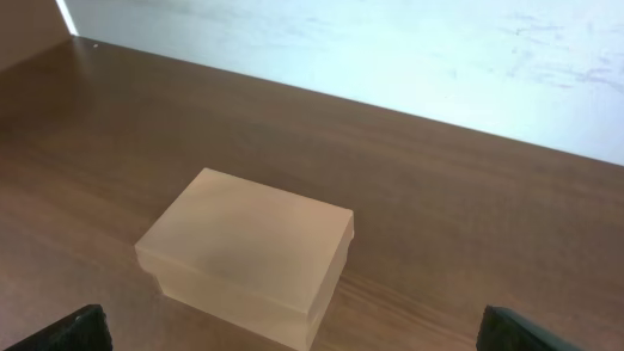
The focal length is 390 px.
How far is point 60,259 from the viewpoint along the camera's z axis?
0.50 m

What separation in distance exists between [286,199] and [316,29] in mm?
423

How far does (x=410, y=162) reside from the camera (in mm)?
656

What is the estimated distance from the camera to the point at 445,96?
71.3 centimetres

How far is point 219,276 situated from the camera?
37.2 cm

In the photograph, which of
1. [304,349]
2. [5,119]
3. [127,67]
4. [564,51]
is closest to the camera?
[304,349]

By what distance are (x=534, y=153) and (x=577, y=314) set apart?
1.005 feet

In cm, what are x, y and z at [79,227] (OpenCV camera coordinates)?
(-33.6, 7.5, 54.3)

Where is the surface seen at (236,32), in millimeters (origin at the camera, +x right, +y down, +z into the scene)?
(-161, -301, 817)

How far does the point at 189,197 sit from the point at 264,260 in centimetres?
13.1

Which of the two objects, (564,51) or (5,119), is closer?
(564,51)

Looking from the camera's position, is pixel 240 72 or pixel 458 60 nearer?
pixel 458 60

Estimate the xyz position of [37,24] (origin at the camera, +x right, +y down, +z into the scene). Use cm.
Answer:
(-68.4, -37.7, 93.9)

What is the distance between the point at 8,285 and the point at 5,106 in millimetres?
485

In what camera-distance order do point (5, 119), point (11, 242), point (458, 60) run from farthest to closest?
point (5, 119)
point (458, 60)
point (11, 242)

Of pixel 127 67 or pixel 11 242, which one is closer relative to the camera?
pixel 11 242

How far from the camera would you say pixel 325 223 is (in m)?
0.42

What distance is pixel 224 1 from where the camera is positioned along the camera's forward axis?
0.79 meters

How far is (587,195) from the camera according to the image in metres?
0.60

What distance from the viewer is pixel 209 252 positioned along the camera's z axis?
392 millimetres

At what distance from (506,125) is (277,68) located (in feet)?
1.50

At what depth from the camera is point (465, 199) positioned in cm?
59.3

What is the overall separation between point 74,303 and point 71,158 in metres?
0.30
